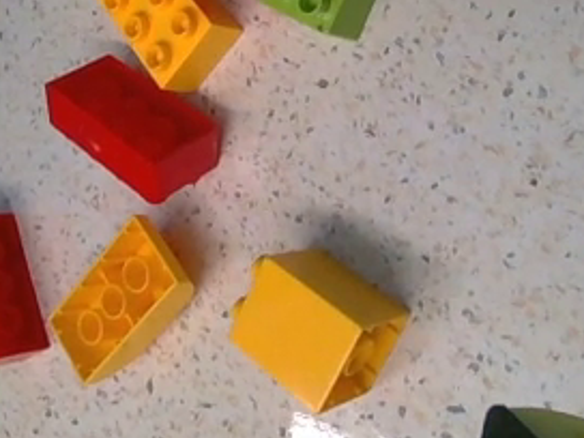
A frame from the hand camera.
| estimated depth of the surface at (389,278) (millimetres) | 273 |
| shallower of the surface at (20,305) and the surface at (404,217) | surface at (404,217) |
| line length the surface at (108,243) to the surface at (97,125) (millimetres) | 65 |
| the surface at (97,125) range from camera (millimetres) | 293 |
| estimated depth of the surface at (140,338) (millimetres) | 313 |
